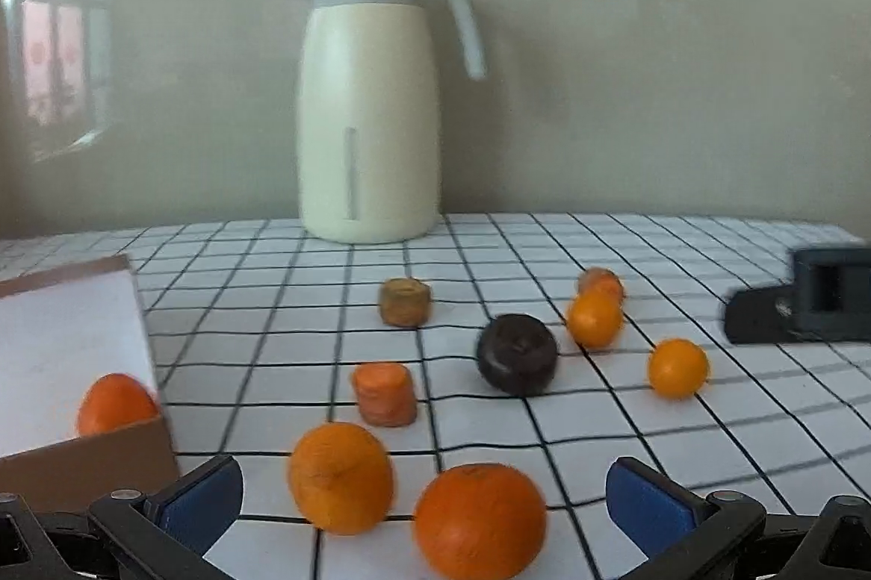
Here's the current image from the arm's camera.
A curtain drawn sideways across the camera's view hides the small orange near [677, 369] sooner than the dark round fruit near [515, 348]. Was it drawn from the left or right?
right
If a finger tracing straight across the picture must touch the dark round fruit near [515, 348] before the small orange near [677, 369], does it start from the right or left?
left
